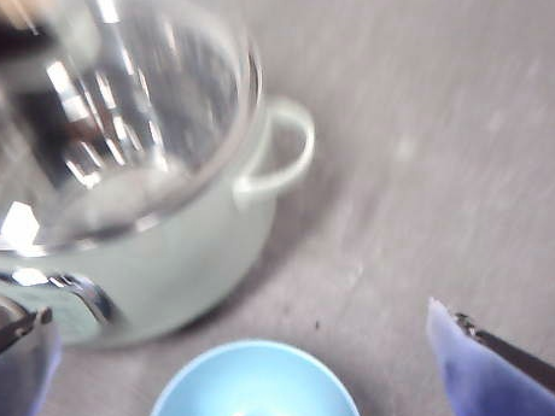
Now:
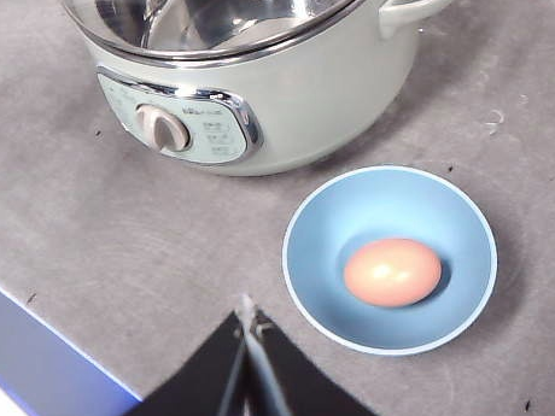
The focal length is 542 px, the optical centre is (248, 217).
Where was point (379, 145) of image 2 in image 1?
[246, 300]
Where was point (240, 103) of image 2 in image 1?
[89, 285]
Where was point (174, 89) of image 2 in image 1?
[11, 274]
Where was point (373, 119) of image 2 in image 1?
[238, 280]
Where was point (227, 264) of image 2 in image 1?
out of view
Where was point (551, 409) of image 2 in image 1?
out of view
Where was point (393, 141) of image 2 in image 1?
[260, 296]
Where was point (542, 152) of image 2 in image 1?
[400, 305]
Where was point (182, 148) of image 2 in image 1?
hidden
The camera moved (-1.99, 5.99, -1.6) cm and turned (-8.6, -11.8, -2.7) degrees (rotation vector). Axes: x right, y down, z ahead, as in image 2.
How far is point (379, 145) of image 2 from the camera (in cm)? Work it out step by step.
In image 1: (246, 300)
Lens distortion: small
With the camera's turn undone = (246, 300) rotated by (8.6, 11.8, 2.7) degrees = (357, 221)
Shift in y = 221 − 145 = 76 px
Pixels from centre = 221 − 217 = 4 px
Depth = (focal length × move down − pixels from centre × move ahead) ÷ shift = (542 × 5.99 − 4 × (-1.6)) ÷ 76 = (3246.58 − (-6.4)) ÷ 76 = 3252.98 ÷ 76 = 42.8 cm
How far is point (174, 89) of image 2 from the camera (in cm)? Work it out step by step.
In image 1: (11, 274)
Lens distortion: small
With the camera's turn undone = (11, 274) rotated by (8.6, 11.8, 2.7) degrees = (135, 183)
Shift in y = 183 − 89 = 94 px
Pixels from centre = 183 − 217 = -34 px
Depth = (focal length × move down − pixels from centre × move ahead) ÷ shift = (542 × 5.99 − (-34) × (-1.6)) ÷ 94 = (3246.58 − 54.4) ÷ 94 = 3192.18 ÷ 94 = 34.0 cm
